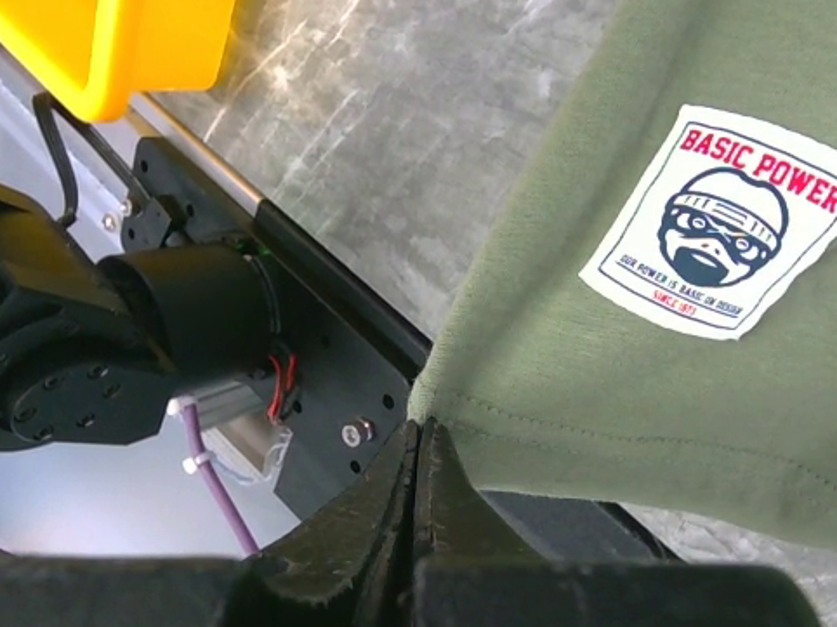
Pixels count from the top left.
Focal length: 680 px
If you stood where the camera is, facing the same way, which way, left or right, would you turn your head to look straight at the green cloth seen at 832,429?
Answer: right
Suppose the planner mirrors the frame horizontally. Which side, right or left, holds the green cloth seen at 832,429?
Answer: left
